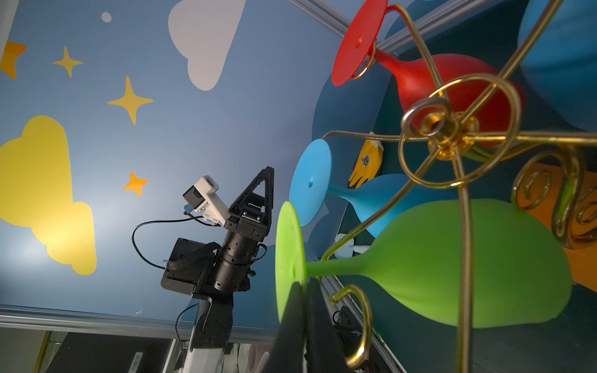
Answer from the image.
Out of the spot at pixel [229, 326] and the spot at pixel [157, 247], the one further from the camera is the spot at pixel [157, 247].
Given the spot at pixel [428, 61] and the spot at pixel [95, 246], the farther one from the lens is the spot at pixel [95, 246].
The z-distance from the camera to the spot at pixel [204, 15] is 0.58m.
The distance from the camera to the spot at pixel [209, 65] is 0.60m.
